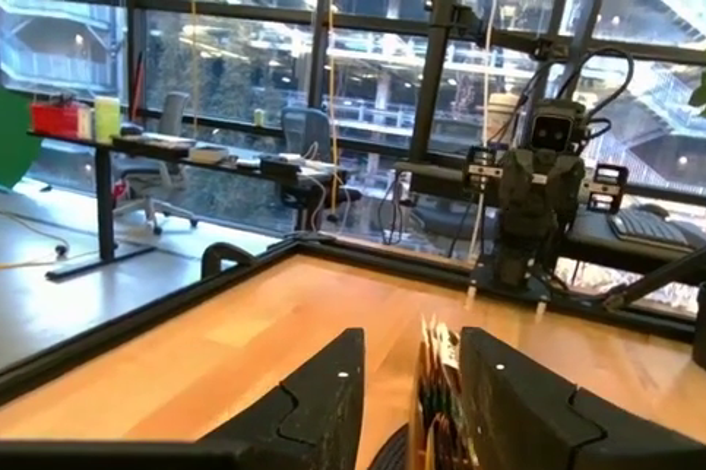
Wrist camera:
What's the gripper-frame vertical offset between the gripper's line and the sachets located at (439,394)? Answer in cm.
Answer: Down: 12.2 centimeters.
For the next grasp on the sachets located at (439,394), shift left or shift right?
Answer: Right.
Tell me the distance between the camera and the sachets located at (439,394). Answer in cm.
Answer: Around 29.8 centimeters.
